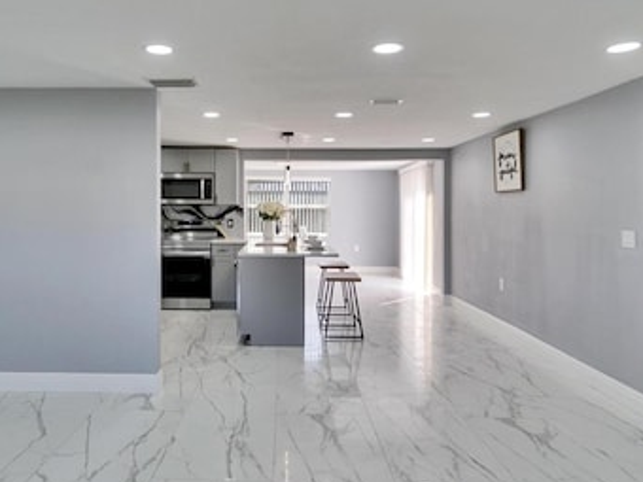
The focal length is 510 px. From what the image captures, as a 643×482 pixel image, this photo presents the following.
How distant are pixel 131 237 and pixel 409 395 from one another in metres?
2.32

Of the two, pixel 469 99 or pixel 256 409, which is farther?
pixel 469 99

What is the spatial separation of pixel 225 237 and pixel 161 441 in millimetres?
4374

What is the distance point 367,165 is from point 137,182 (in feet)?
20.5

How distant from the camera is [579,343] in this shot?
171 inches

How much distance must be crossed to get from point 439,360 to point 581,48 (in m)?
2.88

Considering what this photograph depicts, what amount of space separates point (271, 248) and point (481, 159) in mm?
2827

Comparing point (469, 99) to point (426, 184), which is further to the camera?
point (426, 184)

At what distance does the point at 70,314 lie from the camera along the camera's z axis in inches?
143

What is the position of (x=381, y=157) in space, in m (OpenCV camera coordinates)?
(0.82, -1.23, 7.51)

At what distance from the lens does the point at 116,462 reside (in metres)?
2.69

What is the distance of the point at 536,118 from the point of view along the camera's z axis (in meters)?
4.96

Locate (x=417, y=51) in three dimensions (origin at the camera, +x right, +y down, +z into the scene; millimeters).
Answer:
(503, -1033, 2803)

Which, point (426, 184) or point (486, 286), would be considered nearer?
point (486, 286)

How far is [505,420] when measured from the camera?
3.48 metres

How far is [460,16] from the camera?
2.29 m

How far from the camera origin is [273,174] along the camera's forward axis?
10569 millimetres

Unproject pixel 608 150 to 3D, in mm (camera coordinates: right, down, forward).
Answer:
(2048, -673, 3929)

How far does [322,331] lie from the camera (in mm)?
5788

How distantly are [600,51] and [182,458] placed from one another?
3.17 metres

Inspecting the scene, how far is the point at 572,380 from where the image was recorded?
433 centimetres

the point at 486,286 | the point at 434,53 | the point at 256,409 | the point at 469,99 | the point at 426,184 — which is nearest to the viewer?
the point at 434,53

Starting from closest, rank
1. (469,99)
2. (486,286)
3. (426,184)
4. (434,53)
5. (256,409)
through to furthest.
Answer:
(434,53), (256,409), (469,99), (486,286), (426,184)
